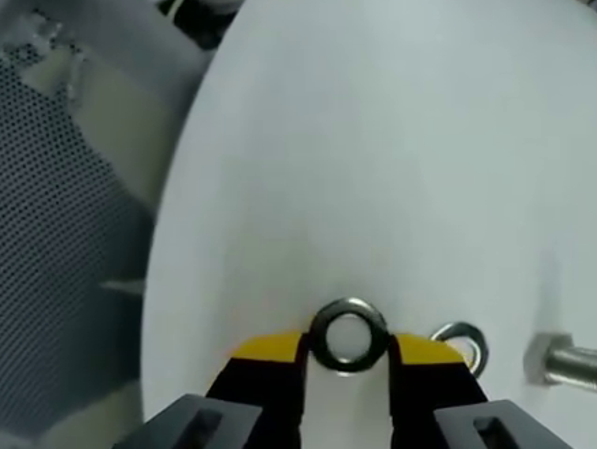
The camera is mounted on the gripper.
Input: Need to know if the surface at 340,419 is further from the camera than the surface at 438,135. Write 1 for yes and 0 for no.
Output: 0
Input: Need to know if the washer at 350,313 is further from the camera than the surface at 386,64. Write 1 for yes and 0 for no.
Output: 0
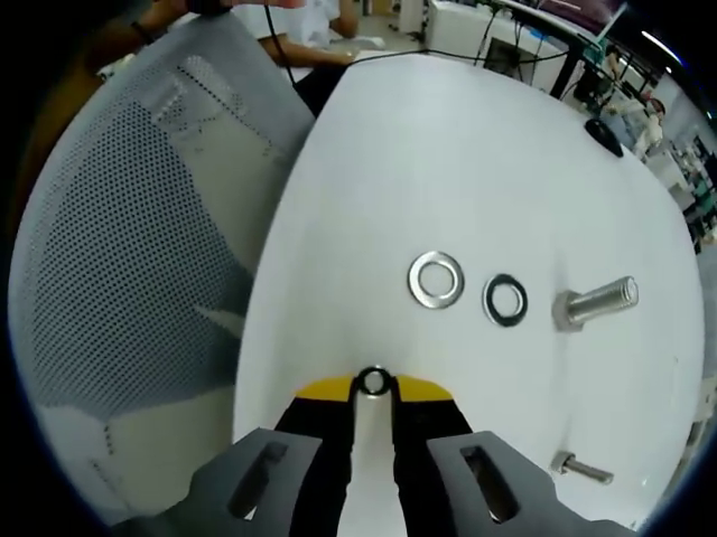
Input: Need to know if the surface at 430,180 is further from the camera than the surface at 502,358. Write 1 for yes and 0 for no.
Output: 1
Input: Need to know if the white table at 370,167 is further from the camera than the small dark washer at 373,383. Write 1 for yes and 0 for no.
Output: 1
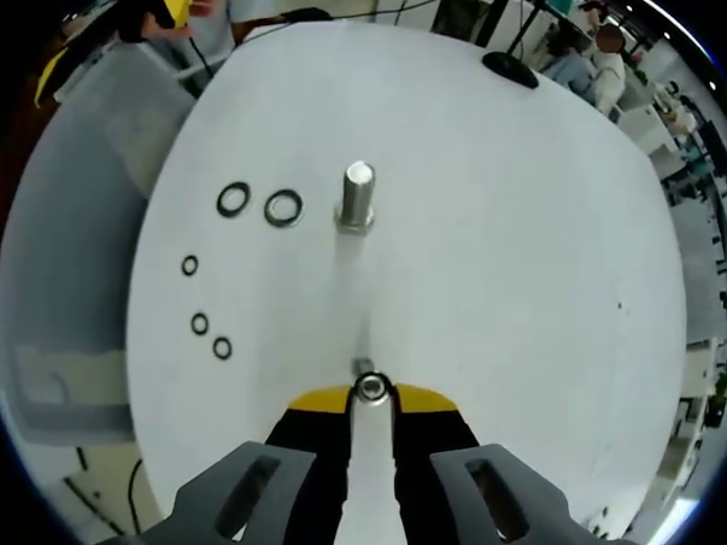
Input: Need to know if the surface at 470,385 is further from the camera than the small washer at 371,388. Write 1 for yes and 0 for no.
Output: 1
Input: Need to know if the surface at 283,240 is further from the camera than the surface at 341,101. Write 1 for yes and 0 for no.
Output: 0
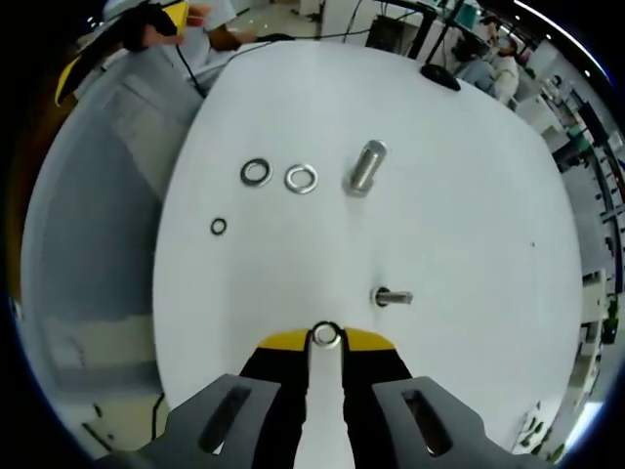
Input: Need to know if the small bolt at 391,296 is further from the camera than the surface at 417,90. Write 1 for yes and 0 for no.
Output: 0
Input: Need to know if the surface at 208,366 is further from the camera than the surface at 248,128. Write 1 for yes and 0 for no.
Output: 0
